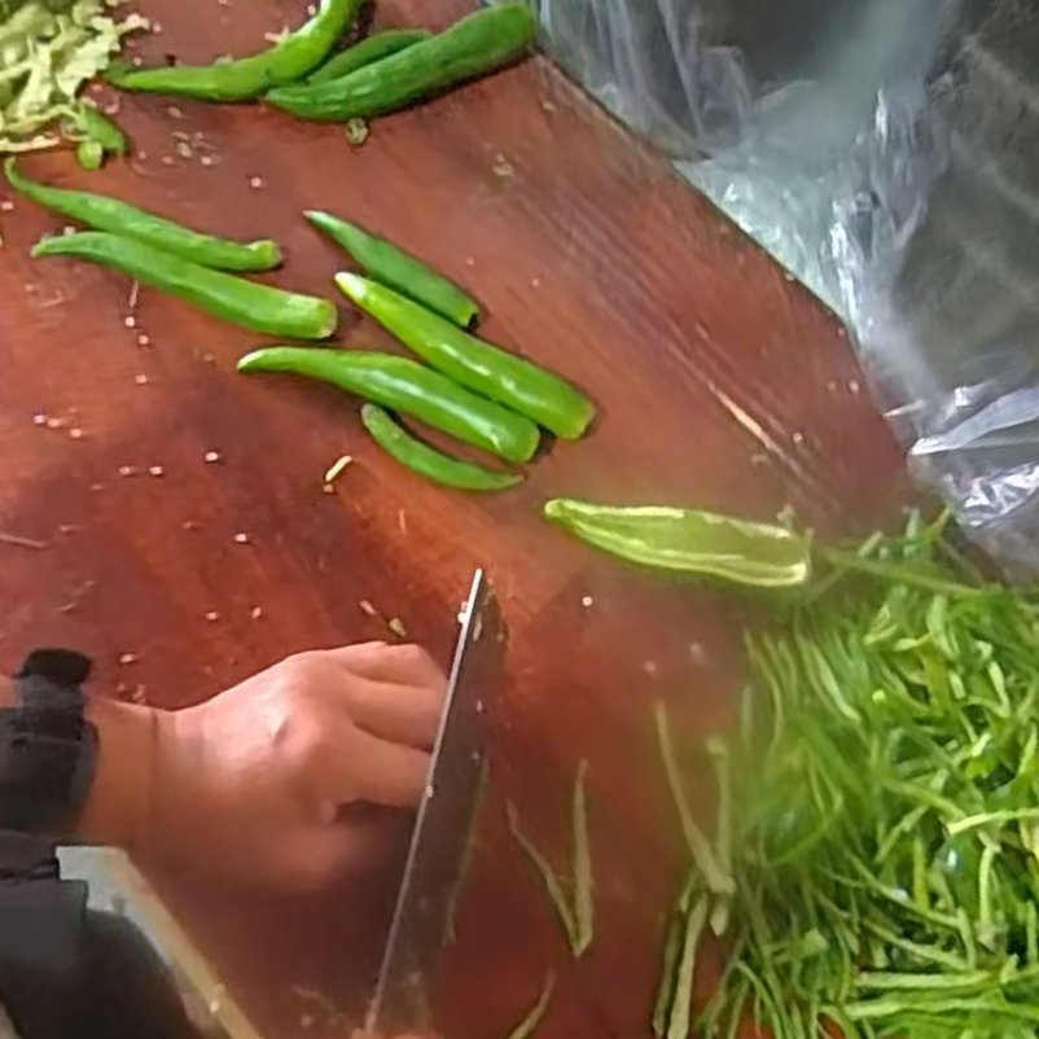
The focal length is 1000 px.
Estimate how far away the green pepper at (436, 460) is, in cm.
44.7
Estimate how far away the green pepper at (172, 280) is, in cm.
46.5
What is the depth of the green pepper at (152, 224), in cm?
47.7
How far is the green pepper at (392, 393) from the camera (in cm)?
45.6
